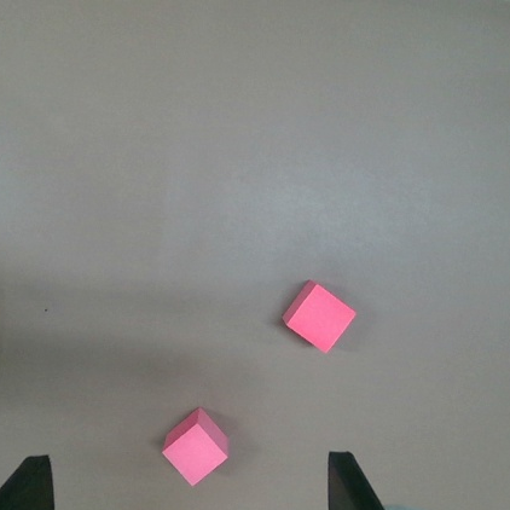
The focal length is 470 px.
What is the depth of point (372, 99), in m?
0.588
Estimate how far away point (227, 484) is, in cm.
64.1
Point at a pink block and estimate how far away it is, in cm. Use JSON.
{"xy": [196, 450], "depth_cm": 57.5}
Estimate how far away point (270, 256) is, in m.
0.610
